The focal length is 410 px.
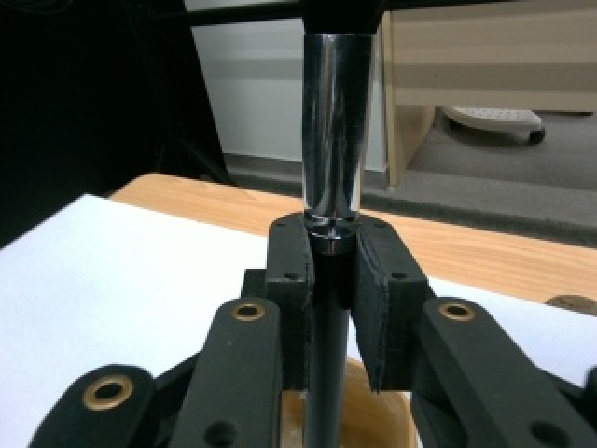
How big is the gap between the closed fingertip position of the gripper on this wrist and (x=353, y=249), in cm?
2.8

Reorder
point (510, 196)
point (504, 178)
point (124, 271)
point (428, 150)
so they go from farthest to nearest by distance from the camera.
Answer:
1. point (428, 150)
2. point (504, 178)
3. point (510, 196)
4. point (124, 271)

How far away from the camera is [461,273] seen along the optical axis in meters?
0.341

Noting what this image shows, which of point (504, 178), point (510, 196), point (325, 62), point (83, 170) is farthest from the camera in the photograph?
point (504, 178)

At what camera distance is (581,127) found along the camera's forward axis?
5.586 ft

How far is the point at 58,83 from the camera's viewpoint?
1072mm

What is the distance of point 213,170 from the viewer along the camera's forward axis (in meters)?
1.580

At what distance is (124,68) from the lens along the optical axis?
1241 millimetres

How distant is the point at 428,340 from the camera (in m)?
0.066

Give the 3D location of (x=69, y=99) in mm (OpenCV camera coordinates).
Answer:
(-634, -345, 1108)

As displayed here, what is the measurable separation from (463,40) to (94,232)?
3.751 feet

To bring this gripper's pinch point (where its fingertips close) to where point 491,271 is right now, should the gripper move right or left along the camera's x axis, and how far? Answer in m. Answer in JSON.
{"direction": "right", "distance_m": 0.153}

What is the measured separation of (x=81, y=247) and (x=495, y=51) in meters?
1.184

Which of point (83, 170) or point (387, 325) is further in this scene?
point (83, 170)

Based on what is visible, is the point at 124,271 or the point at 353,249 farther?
the point at 124,271

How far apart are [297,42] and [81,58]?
670mm

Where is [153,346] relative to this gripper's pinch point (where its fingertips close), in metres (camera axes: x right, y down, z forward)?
(-0.117, 0.087, 0.194)

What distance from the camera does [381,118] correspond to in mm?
1408

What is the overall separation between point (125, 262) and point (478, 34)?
3.798 feet

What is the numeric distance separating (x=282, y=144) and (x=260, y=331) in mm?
1625

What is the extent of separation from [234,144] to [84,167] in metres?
0.708

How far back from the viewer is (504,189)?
4.747ft

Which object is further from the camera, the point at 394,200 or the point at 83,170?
the point at 394,200

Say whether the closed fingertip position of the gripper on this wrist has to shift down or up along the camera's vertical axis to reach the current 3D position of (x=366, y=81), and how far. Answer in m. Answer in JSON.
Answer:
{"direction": "up", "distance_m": 0.032}

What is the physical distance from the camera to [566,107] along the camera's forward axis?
1148mm

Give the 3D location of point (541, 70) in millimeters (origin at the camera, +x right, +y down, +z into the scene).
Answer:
(673, -426, 1121)

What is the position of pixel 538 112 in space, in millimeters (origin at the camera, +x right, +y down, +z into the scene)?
(1062, -492, 1799)
